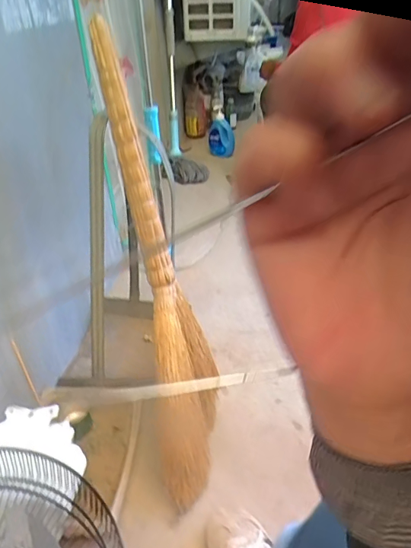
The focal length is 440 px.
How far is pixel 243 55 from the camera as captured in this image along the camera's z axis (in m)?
2.31

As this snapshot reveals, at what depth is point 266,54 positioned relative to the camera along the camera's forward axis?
7.765ft

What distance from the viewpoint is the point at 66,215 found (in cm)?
105.9

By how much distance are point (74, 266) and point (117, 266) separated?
278 mm

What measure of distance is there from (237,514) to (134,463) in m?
0.22

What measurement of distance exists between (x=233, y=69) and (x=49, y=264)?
1.88 m

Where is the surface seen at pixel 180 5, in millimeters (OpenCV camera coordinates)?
(-103, -1082, 1769)

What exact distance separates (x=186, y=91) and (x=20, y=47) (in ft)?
5.84

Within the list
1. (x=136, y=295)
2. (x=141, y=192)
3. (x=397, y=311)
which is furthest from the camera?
(x=136, y=295)

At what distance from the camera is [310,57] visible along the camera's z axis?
0.12m

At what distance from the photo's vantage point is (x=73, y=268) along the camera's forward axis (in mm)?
1086

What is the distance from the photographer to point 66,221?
1.06m

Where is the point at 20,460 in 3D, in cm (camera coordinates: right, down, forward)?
(-20.4, 20.4, 48.2)

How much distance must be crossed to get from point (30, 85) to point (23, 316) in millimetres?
471

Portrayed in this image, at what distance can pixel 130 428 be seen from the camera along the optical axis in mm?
906

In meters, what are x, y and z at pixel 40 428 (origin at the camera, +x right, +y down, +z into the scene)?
(-0.219, 0.205, 0.583)

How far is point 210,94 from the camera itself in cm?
250.3

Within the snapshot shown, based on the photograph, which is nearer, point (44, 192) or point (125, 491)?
point (125, 491)

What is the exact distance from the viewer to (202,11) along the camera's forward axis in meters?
1.79

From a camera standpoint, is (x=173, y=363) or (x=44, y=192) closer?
(x=173, y=363)

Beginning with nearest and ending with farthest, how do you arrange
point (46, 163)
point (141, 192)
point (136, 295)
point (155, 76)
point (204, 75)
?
1. point (141, 192)
2. point (46, 163)
3. point (136, 295)
4. point (155, 76)
5. point (204, 75)

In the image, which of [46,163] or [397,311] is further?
[46,163]

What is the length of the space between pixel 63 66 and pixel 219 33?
1.10 m
